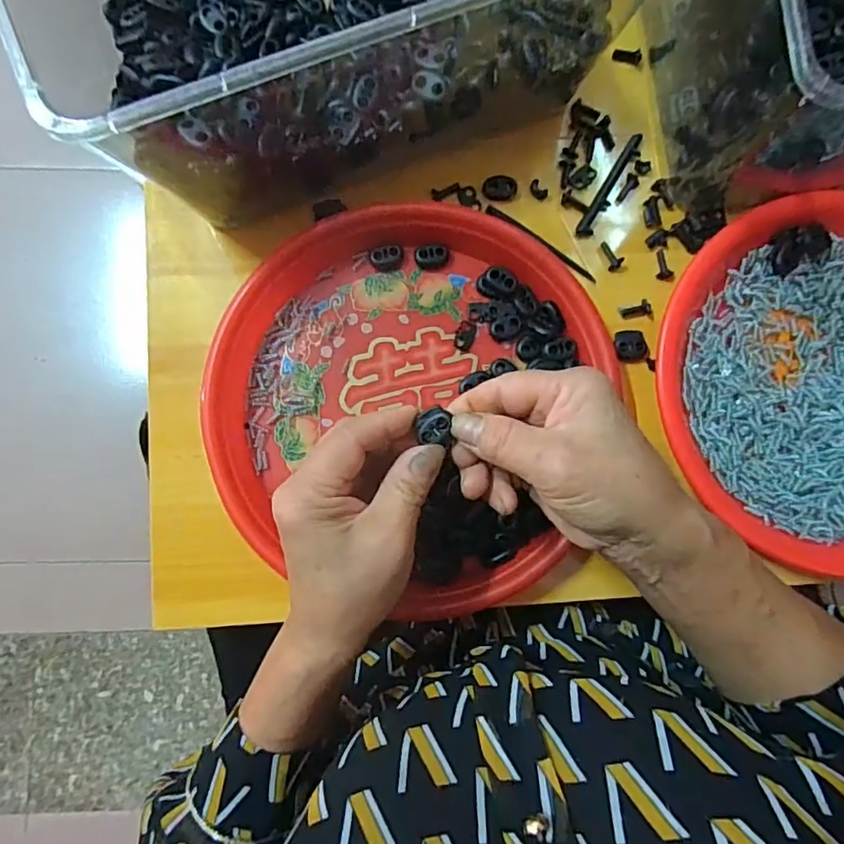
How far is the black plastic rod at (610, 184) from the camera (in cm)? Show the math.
Edges: (638, 134), (579, 238)
Actual span ≈ 7.7 cm
Span in the image = √((638 − 579)² + (238 − 134)²) = 120 px
Focal length ≈ 550 px
Depth = focal length × actual span / span in the image = 550 × 7.7 / 120 = 35.3 cm
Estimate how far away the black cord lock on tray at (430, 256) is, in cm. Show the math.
Edges: (414, 257), (450, 257)
Actual span ≈ 2.3 cm
Span in the image = 450 − 414 = 36 px
Depth = focal length × actual span / span in the image = 550 × 2.3 / 36 = 35.1 cm
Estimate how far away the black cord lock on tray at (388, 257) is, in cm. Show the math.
Edges: (368, 258), (404, 258)
Actual span ≈ 2.2 cm
Span in the image = 404 − 368 = 36 px
Depth = focal length × actual span / span in the image = 550 × 2.2 / 36 = 33.6 cm
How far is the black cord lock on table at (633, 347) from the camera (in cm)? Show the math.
Edges: (614, 346), (648, 347)
Actual span ≈ 2.2 cm
Span in the image = √((648 − 614)² + (347 − 346)²) = 34 px
Depth = focal length × actual span / span in the image = 550 × 2.2 / 34 = 35.6 cm
